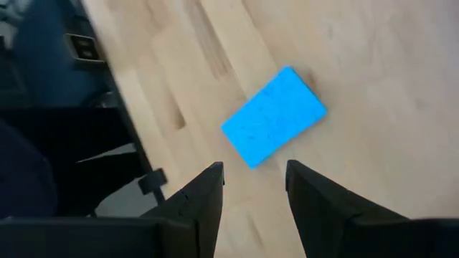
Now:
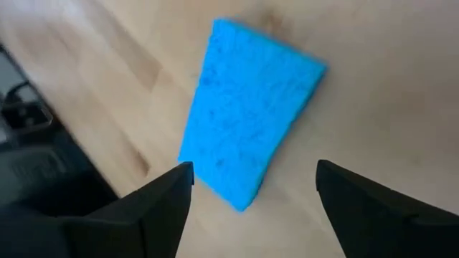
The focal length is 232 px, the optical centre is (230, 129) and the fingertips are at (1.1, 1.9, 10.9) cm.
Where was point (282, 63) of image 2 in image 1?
[307, 102]
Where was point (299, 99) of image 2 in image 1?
[309, 122]
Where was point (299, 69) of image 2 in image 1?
[314, 107]
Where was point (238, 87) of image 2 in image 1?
[281, 105]
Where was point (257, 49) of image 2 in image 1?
[299, 90]
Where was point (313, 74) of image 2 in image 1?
[320, 113]
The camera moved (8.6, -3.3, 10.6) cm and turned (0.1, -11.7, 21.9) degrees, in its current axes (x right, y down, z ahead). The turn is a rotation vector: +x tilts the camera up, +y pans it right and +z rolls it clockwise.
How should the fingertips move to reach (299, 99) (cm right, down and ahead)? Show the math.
Match in image 1: (309, 122)
Lens distortion: small
Without the rotation = (309, 122) rotated by (-0.1, 11.7, -21.9) degrees = (356, 81)
Shift in x = 356 - 299 = 57 px
Pixels from centre = 356 - 230 = 126 px
Depth = (focal length · move right - pixels from centre · move ahead) / shift = (232 · 8.6 - 126 · 10.6) / 57 = (1995.2 - 1335.6) / 57 = 659.6 / 57 = 11.6 cm
Right of the camera = (x - centre x) · depth / focal length = (299 - 230) · 11.6 / 232 = 3.4 cm
Down from the camera = (y - centre y) · depth / focal length = (99 - 129) · 11.6 / 232 = -1.5 cm
From the fingertips = (right, down, depth) - fingertips = (3.4, -1.5, 11.6) - (1.1, 1.9, 10.9) = (2.3, -3.4, 0.7) cm
Would closing now pinch that exact spot? no
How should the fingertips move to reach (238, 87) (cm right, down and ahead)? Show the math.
Match in image 1: (281, 105)
Lens distortion: small
Without the rotation = (281, 105) rotated by (-0.1, 11.7, -21.9) degrees = (319, 76)
Shift in x = 319 - 238 = 81 px
Pixels from centre = 319 - 230 = 89 px
Depth = (focal length · move right - pixels from centre · move ahead) / shift = (232 · 8.6 - 89 · 10.6) / 81 = (1995.2 - 943.4) / 81 = 1051.8 / 81 = 13.0 cm
Right of the camera = (x - centre x) · depth / focal length = (238 - 230) · 13.0 / 232 = 0.4 cm
Down from the camera = (y - centre y) · depth / focal length = (87 - 129) · 13.0 / 232 = -2.4 cm
From the fingertips = (right, down, depth) - fingertips = (0.4, -2.4, 13.0) - (1.1, 1.9, 10.9) = (-0.7, -4.3, 2.1) cm
Would closing now pinch that exact spot? no
